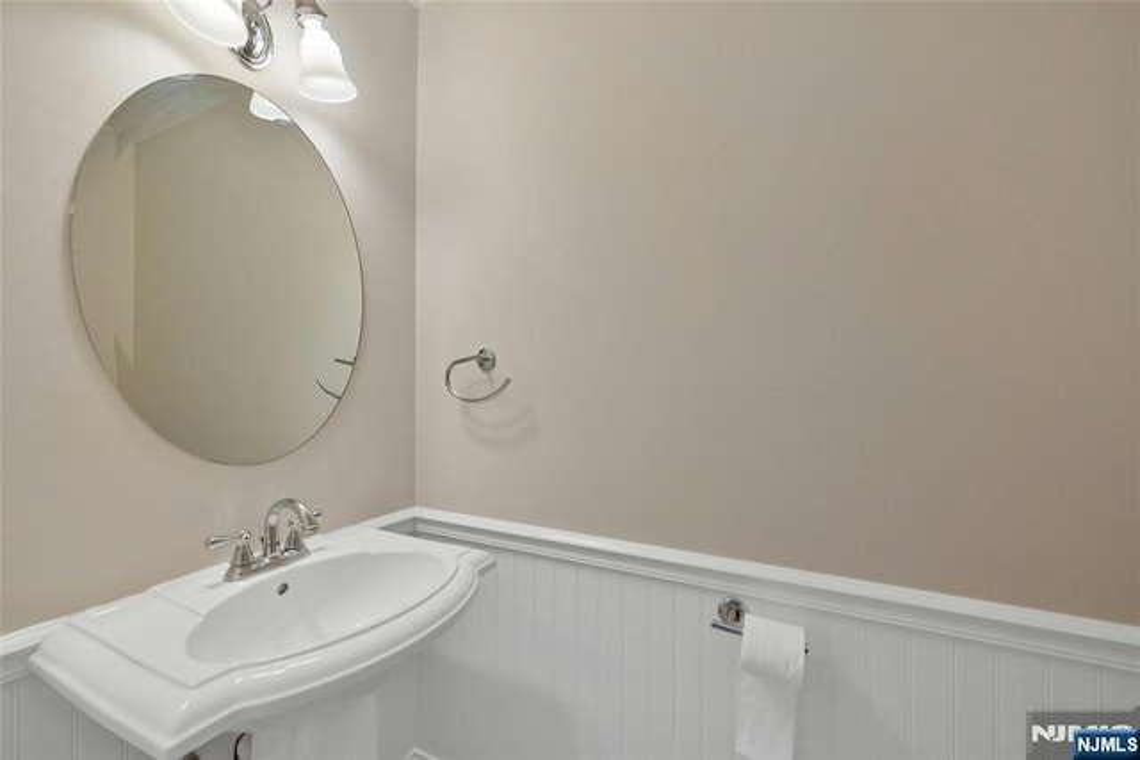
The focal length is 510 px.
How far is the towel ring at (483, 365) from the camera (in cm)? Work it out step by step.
Endpoints: (443, 384), (497, 362)
Physical size ≈ 15.6 cm
Apparent size = √((497 − 443)² + (384 − 362)²) = 58 px
Depth = focal length × physical size / apparent size = 510 × 15.6 / 58 = 137.2 cm
